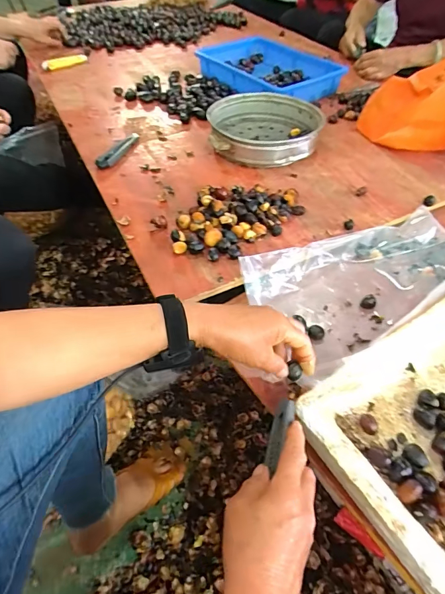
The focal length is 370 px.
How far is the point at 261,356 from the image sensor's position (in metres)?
0.384

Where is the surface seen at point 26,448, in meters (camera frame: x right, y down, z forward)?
(-0.192, 0.148, 0.359)

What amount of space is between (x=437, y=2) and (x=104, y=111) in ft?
3.886

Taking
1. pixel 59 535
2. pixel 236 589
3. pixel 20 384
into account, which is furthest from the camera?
pixel 59 535

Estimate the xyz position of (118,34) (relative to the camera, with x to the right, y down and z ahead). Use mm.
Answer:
(-379, -962, 1345)

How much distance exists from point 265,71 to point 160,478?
1170 millimetres

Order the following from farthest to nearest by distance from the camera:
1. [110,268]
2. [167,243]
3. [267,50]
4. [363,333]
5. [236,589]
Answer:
[267,50] > [110,268] > [167,243] > [363,333] > [236,589]

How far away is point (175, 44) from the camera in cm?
136.8

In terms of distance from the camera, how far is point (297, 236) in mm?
627

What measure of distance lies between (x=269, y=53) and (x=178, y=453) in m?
1.194

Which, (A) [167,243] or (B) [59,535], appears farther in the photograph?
(B) [59,535]

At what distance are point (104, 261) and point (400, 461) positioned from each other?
0.896 metres

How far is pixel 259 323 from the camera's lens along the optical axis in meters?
0.388

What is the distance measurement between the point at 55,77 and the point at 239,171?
0.759 meters

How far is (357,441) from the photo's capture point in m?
0.414

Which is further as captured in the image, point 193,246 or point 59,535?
point 59,535

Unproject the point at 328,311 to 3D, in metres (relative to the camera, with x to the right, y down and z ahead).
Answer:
(0.162, 0.022, 0.562)

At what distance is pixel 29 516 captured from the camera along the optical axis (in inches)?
14.52

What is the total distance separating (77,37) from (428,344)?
151.9cm

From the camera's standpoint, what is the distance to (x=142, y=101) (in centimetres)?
98.6

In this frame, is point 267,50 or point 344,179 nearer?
point 344,179

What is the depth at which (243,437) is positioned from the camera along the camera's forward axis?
0.760m

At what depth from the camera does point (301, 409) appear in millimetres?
418
